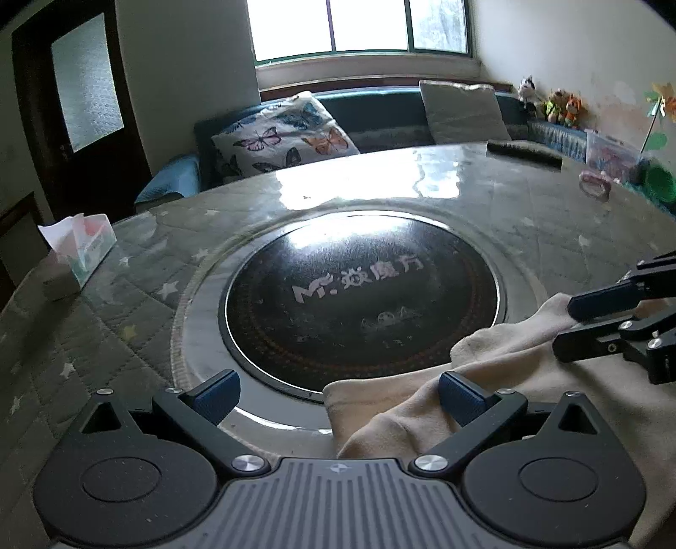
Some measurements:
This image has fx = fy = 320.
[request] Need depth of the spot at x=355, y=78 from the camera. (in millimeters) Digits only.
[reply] 1848
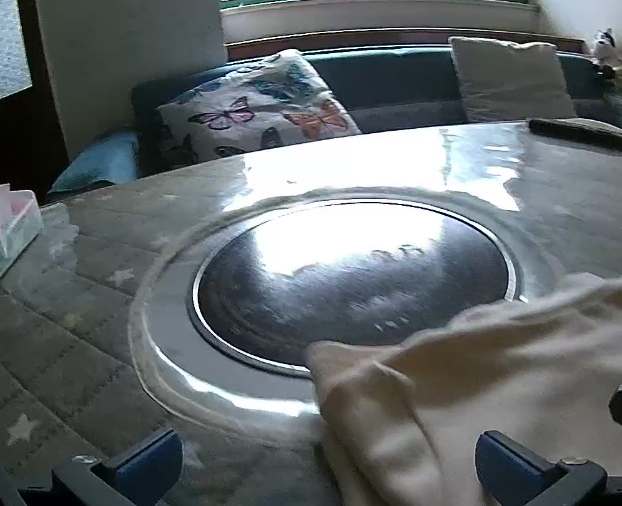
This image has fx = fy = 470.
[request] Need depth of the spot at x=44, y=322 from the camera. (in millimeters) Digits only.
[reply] 312
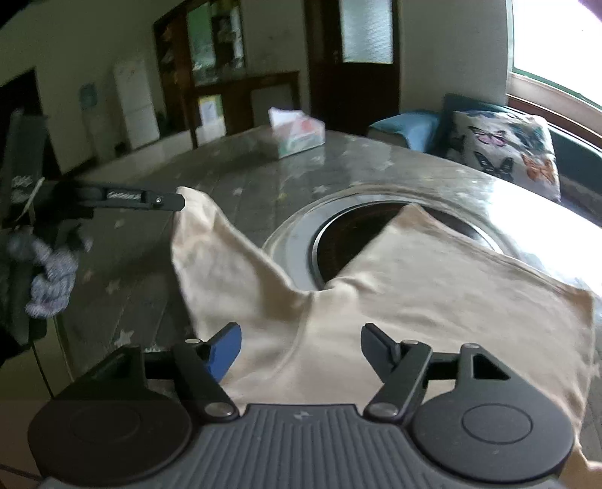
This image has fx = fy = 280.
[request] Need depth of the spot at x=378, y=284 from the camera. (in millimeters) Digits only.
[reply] 261
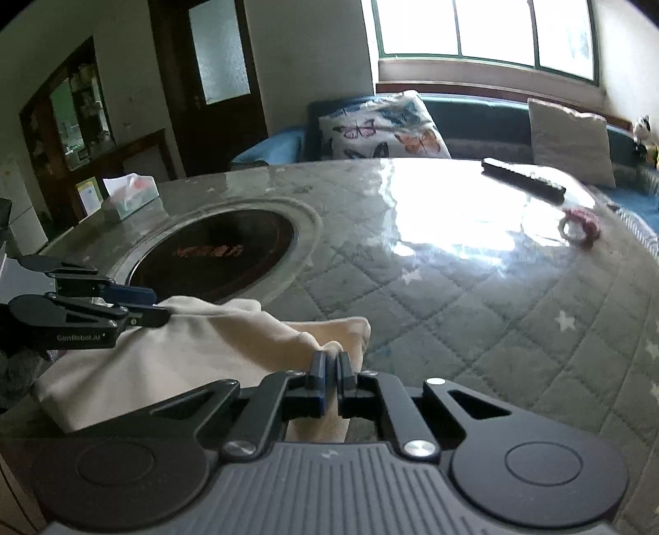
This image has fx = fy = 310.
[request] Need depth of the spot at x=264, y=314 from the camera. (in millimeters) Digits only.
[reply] 199
